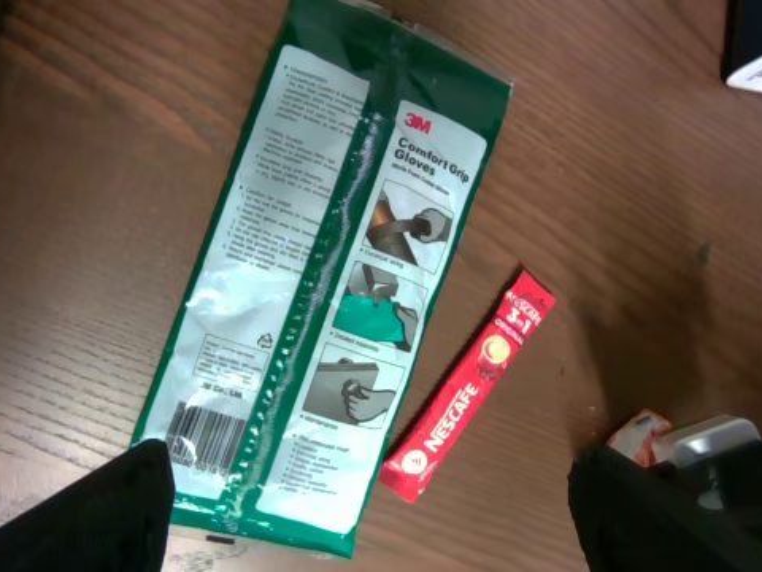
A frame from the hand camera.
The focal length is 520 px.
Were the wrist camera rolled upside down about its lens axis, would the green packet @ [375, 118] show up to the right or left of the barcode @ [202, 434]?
Left
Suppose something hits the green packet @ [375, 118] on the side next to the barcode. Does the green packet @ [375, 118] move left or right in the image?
Right
